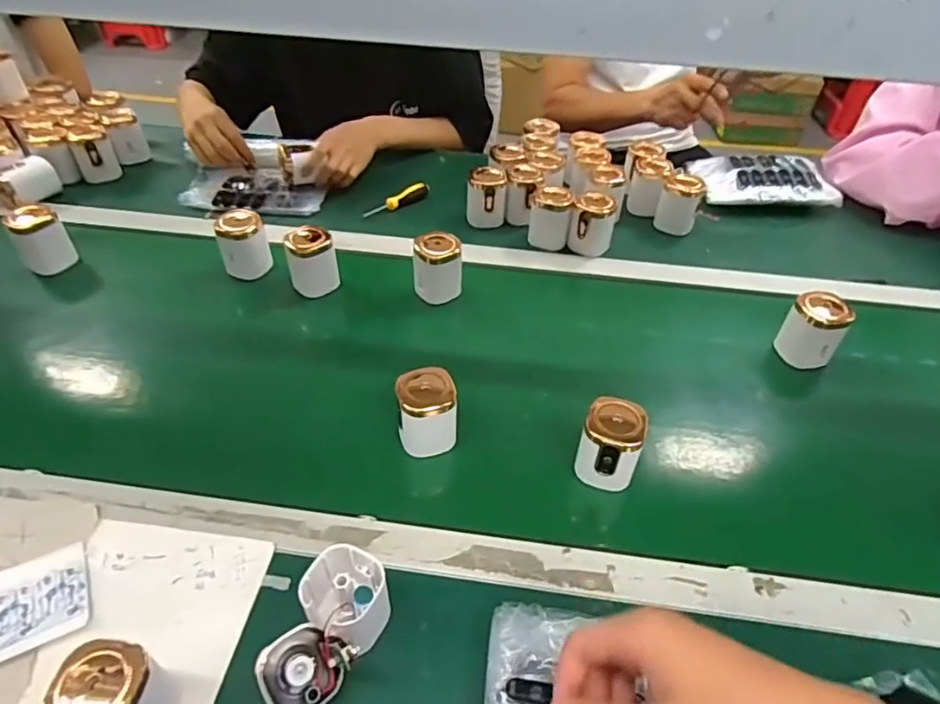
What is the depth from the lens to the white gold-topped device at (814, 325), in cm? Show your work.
Opposite edges: (835, 294), (791, 367)
Real size parallel to the image plane ≈ 9.9 cm
Size in the image = √((835 − 791)² + (367 − 294)²) = 85 px
Focal length ≈ 590 px
Distance from the camera = focal length × real size / size in the image = 590 × 9.9 / 85 = 68.7 cm
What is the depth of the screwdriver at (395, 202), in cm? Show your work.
Opposite edges: (362, 216), (429, 186)
Real size parallel to the image plane ≈ 11.3 cm
Size in the image = √((429 − 362)² + (216 − 186)²) = 73 px
Distance from the camera = focal length × real size / size in the image = 590 × 11.3 / 73 = 91.3 cm
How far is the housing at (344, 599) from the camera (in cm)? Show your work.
Opposite edges: (308, 567), (388, 620)
Real size parallel to the image plane ≈ 7.3 cm
Size in the image = √((388 − 308)² + (620 − 567)²) = 96 px
Distance from the camera = focal length × real size / size in the image = 590 × 7.3 / 96 = 44.9 cm
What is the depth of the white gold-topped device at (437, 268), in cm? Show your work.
Opposite edges: (436, 231), (436, 305)
Real size parallel to the image plane ≈ 9.4 cm
Size in the image = 305 − 231 = 74 px
Distance from the camera = focal length × real size / size in the image = 590 × 9.4 / 74 = 74.9 cm
